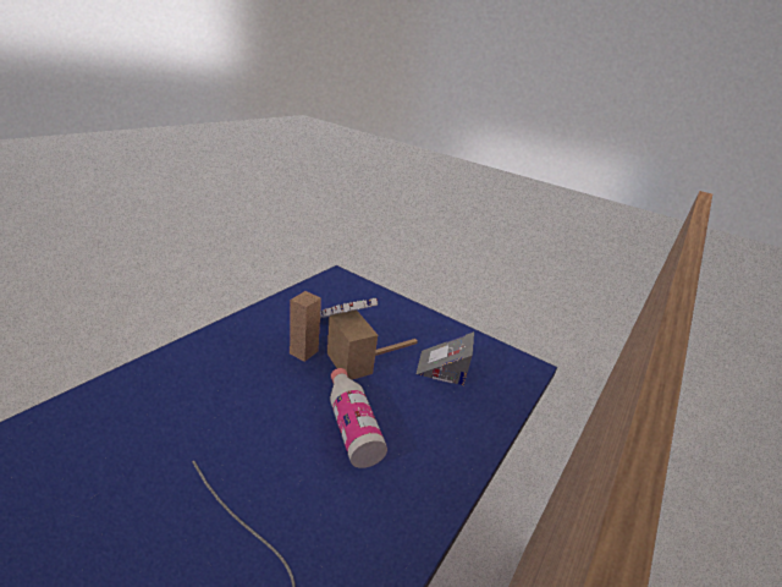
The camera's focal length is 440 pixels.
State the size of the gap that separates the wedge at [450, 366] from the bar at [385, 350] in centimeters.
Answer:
2.6
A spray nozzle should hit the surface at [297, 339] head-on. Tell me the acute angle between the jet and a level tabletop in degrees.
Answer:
0
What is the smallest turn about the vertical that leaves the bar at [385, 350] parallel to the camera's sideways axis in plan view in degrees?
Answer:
32
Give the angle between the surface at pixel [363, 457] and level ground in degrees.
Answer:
90
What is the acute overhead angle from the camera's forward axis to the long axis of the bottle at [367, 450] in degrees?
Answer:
24
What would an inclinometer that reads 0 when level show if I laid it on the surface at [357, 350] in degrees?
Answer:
90
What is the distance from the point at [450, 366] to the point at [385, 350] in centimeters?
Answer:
15.1
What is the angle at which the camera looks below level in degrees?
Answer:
30
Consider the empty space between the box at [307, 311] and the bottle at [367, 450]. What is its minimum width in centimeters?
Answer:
9.1
